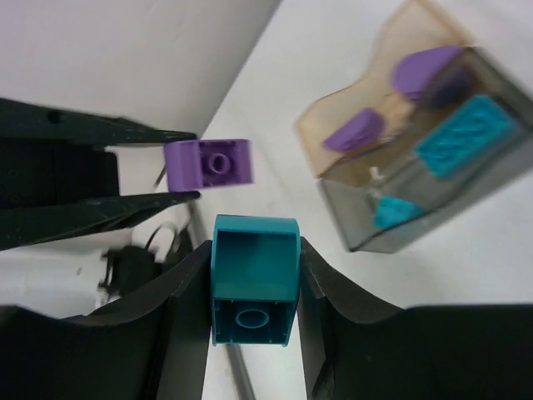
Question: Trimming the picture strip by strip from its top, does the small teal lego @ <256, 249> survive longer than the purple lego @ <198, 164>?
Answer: yes

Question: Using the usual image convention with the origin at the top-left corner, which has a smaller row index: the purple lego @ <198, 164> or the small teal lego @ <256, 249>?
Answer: the purple lego

